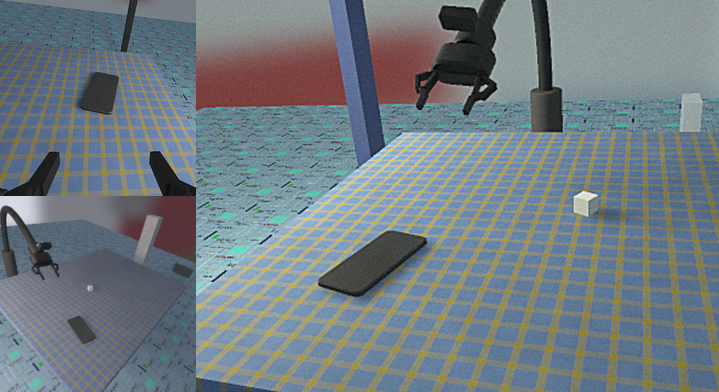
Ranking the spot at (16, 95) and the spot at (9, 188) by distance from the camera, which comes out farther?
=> spot at (16, 95)
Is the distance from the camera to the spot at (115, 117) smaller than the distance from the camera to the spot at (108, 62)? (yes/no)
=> yes
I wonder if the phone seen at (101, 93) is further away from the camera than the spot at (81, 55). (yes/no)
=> no
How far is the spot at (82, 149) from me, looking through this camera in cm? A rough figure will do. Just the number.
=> 30
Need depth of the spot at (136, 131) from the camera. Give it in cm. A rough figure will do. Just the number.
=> 34
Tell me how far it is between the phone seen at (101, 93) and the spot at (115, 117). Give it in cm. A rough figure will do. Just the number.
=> 8
